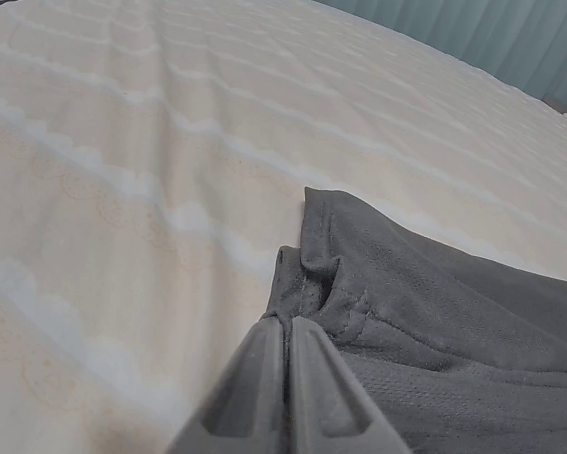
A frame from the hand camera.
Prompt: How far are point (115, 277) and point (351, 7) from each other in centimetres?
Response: 154.9

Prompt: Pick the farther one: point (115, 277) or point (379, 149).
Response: point (379, 149)

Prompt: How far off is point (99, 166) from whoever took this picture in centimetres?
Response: 15.0

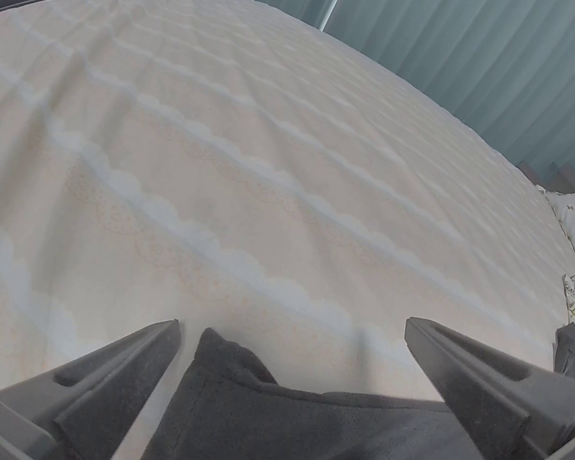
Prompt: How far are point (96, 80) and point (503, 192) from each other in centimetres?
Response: 76.4

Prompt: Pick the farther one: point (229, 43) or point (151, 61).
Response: point (229, 43)

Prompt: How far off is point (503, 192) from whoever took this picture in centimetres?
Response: 47.0

